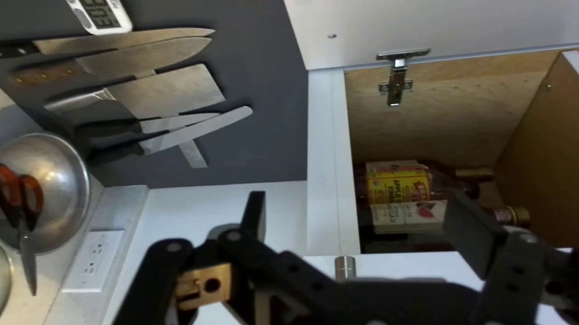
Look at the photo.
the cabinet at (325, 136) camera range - 0.398 m
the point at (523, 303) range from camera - 0.077 m
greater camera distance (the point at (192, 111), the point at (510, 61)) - The point at (192, 111)
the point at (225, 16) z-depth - 0.428 m
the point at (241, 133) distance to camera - 0.615 m
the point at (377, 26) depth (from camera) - 0.346 m
